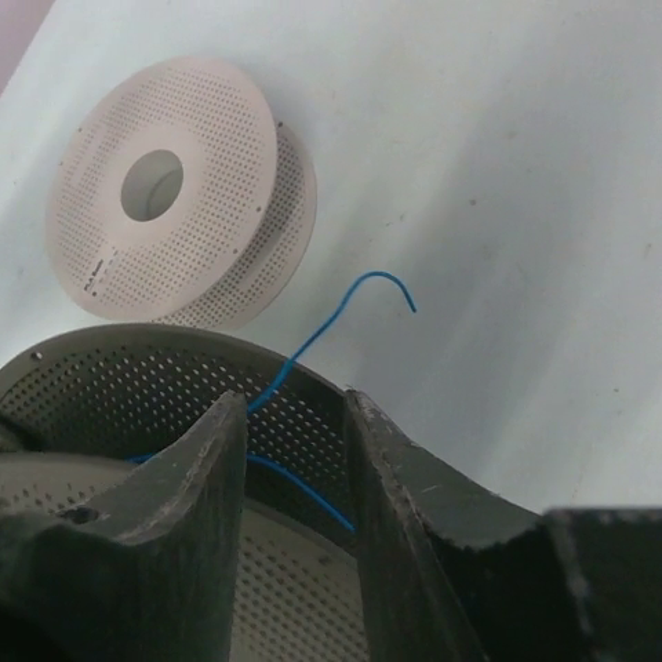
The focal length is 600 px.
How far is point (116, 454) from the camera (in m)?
0.24
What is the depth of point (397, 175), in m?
0.41
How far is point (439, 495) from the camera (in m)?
0.08
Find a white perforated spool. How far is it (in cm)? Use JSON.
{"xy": [135, 268], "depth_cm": 40.5}
